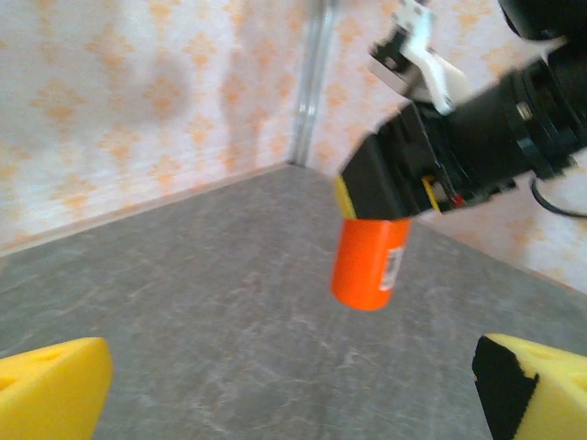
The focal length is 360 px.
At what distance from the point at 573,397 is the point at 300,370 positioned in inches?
12.34

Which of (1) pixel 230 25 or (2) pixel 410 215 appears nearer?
(2) pixel 410 215

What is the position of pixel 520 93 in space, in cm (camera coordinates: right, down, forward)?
(11.9, -6.6, 18.4)

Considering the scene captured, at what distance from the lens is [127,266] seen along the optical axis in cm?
44.0

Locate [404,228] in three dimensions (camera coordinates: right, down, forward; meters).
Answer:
(0.086, 0.006, 0.269)

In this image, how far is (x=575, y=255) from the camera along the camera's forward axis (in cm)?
57.2

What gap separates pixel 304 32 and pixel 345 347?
60.7cm

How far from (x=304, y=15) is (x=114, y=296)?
0.606 meters

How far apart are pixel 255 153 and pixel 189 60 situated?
246 millimetres

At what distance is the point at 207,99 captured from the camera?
0.608m

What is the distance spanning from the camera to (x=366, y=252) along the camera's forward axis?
27.5cm

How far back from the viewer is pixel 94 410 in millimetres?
77

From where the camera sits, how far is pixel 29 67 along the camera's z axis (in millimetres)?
403

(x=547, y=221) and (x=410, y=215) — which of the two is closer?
(x=410, y=215)

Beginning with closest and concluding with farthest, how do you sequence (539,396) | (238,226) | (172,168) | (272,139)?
(539,396), (238,226), (172,168), (272,139)

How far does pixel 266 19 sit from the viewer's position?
0.628 metres

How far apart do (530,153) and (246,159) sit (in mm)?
604

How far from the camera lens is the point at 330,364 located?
1.183ft

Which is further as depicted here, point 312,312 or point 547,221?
point 547,221

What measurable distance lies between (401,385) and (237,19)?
0.576 metres

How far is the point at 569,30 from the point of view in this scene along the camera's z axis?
163 millimetres

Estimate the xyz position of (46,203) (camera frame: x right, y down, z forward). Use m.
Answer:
(-0.323, -0.022, 0.476)

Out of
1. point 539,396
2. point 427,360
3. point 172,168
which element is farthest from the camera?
point 172,168
